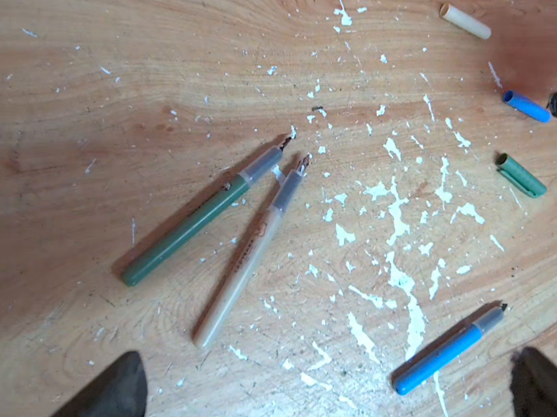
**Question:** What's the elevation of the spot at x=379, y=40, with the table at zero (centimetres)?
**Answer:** Its height is 0.0 cm.

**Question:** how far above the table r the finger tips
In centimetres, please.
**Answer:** The drop is 13.8 cm.

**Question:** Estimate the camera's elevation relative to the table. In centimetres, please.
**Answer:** It's 23.1 cm up.

